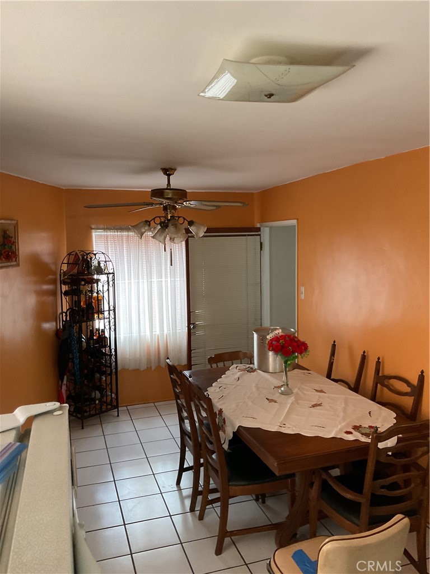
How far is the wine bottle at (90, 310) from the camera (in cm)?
500.7
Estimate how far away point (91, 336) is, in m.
5.00
